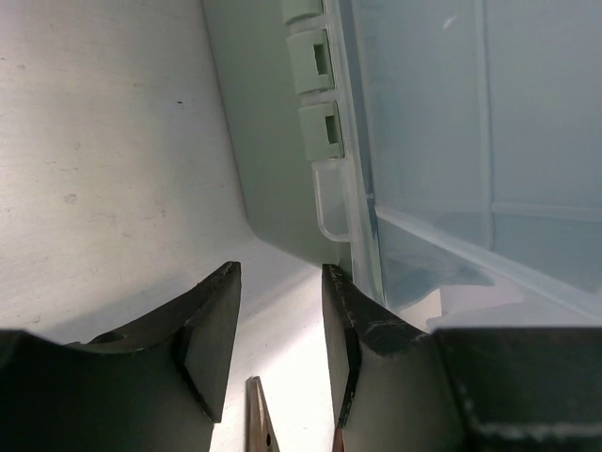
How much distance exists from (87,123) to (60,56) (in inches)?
0.95

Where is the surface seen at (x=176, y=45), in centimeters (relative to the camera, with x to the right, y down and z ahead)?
(-5.6, -8.7, 17.4)

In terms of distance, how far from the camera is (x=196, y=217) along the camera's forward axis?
18.4 centimetres

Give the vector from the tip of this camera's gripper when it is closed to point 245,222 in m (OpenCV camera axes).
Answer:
(-0.023, -0.021, 0.066)

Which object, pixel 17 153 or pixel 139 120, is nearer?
pixel 17 153

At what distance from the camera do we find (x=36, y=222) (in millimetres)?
124

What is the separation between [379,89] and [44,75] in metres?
0.115

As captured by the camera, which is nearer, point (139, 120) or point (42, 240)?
point (42, 240)

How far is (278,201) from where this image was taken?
17.1 cm

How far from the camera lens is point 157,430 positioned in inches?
2.73

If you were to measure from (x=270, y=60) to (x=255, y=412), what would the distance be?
0.614ft

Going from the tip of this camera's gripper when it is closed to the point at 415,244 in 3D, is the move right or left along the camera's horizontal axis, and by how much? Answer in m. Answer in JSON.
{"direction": "right", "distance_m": 0.046}

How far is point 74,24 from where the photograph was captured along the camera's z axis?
13.5 cm

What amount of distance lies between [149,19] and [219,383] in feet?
0.506

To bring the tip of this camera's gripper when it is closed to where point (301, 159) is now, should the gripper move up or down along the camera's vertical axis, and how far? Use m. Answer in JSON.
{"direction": "up", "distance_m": 0.044}

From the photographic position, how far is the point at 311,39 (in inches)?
4.77

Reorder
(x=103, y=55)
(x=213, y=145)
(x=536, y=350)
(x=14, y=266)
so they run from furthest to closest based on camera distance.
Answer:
(x=213, y=145), (x=103, y=55), (x=14, y=266), (x=536, y=350)

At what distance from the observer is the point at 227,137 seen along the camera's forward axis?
20.2cm

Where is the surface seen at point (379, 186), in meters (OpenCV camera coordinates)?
(0.029, -0.015, 0.126)

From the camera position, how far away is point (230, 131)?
195 mm

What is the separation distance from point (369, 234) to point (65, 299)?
0.111 m

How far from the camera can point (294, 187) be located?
15.6cm

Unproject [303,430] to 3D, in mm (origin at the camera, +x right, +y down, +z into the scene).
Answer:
(7, 146, 266)

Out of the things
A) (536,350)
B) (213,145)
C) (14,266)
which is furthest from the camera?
(213,145)

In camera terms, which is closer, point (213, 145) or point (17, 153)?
point (17, 153)

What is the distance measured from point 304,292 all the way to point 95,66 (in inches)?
7.39

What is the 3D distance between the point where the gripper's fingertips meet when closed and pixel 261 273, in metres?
0.080
